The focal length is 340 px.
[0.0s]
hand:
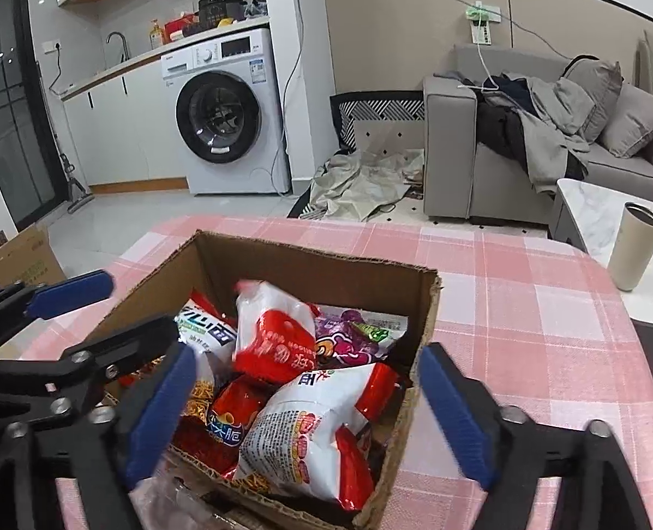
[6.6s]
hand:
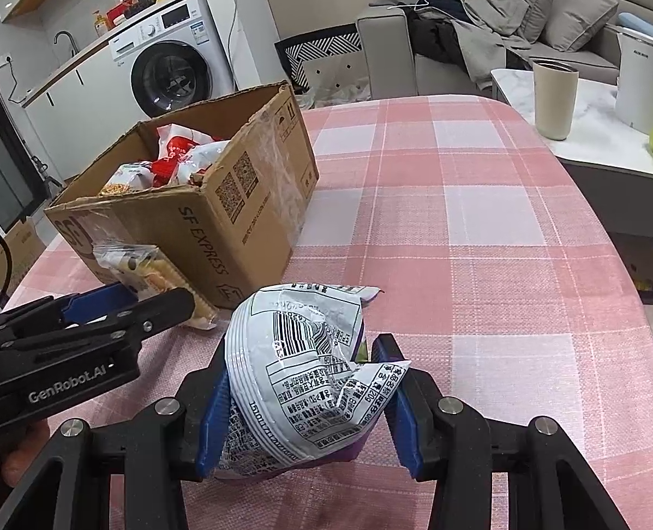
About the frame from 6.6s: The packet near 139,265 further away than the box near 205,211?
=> yes
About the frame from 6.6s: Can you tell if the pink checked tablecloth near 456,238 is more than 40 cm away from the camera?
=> no
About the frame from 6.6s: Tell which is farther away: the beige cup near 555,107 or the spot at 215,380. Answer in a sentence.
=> Measured from the camera, the farther of the beige cup near 555,107 and the spot at 215,380 is the beige cup near 555,107.
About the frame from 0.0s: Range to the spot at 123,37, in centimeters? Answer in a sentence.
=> Looking through the camera, the spot at 123,37 is about 181 cm away.
